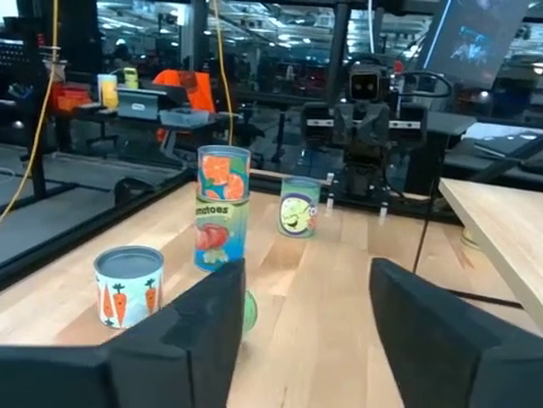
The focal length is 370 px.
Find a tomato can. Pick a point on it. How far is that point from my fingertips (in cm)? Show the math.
Where the fingertips would meet: pixel (306, 271), depth ≈ 11.0 cm
Tomato can: pixel (222, 215), depth ≈ 44.6 cm
Forward = object depth − fingertip depth = 44.6 − 11.0 = 33.6 cm
Right of the fingertips ≈ -7.1 cm
Down from the fingertips ≈ -0.9 cm
Total distance = √(forward² + right² + down²) = √(33.6² + (-7.1)² + (-0.9)²) = 34.4 cm
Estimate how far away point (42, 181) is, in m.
2.836
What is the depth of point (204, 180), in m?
0.437
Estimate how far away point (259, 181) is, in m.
0.828
